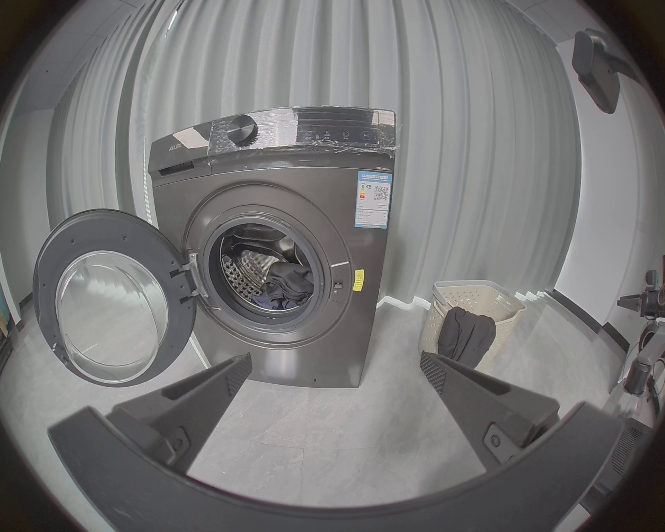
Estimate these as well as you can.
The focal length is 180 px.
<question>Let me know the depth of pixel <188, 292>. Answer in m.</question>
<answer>0.390 m.</answer>
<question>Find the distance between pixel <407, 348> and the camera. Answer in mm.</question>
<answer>790 mm.</answer>
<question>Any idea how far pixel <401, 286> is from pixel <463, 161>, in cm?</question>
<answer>81.8 cm.</answer>
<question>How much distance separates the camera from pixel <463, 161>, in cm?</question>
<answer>74.6 cm.</answer>
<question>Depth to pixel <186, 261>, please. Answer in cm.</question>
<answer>40.9 cm.</answer>
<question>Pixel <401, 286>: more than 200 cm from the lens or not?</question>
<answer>Nope.</answer>
